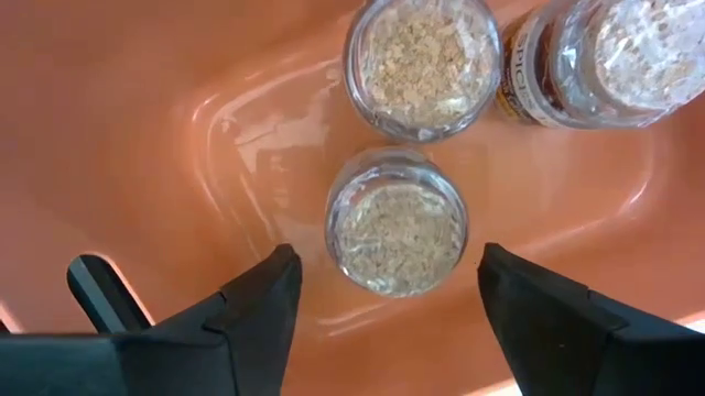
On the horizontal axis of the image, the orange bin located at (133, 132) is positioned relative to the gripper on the left.
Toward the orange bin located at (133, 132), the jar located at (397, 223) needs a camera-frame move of 8.2 cm to the left, 2.8 cm up and 2.5 cm forward.
